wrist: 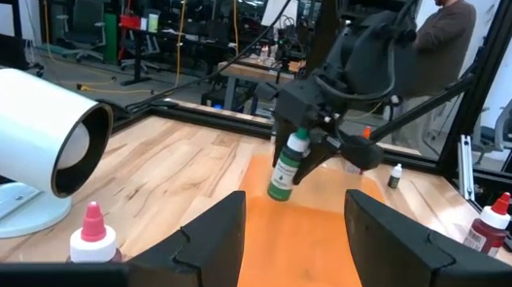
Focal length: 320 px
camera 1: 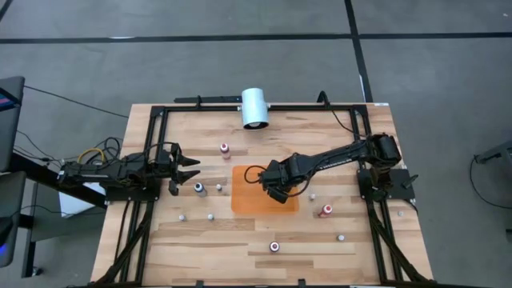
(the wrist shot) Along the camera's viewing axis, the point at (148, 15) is 3.948 metres out.
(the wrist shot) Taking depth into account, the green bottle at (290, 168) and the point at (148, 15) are 4.111 metres apart.
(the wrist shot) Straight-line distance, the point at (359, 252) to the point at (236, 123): 0.721 metres.
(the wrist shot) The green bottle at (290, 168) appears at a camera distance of 0.416 metres.
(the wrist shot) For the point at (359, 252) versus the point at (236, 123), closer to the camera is the point at (359, 252).
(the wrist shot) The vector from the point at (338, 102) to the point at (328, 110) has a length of 0.014 metres.
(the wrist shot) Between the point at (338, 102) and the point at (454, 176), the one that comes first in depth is the point at (338, 102).
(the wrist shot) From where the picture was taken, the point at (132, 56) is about 4.160 metres away.
